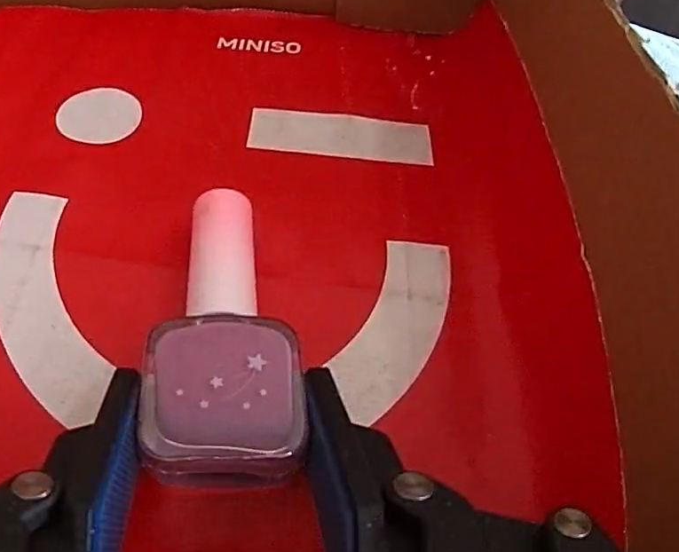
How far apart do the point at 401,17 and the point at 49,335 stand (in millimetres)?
193

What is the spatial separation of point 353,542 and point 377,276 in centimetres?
9.3

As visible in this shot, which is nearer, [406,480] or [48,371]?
[406,480]

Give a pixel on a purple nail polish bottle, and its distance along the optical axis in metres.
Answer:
(218, 403), 0.106 metres

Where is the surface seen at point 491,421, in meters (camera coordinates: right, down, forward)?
(0.040, 0.037, 0.134)

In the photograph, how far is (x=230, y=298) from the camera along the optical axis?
0.407ft

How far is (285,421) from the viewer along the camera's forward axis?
105 mm

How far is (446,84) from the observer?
21.1cm

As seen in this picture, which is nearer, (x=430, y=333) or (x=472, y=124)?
(x=430, y=333)

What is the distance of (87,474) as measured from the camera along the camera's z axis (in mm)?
77

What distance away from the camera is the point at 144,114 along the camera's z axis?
182 millimetres

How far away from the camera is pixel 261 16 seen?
0.728ft

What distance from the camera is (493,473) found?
0.414 ft

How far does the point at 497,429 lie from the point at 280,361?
6.1cm

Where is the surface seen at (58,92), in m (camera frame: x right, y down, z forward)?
(-0.107, -0.072, 0.182)

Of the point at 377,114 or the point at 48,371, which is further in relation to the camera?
the point at 377,114

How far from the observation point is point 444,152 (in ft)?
0.625

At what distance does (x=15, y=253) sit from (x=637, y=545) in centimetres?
17.7
